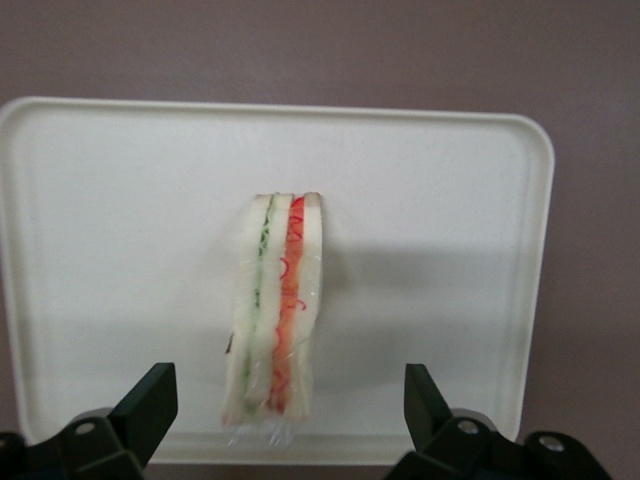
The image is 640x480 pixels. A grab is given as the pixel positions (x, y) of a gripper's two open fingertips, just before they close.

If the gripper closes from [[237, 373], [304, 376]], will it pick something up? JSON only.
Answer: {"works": false, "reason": "too_narrow"}

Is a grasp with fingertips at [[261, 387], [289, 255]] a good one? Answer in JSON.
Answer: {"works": false, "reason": "finger_hits_object"}

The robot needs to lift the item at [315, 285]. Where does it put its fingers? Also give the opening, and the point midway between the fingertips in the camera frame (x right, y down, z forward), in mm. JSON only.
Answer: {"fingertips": [[218, 294], [338, 297]], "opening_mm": 71, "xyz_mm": [-26, 30, 228]}

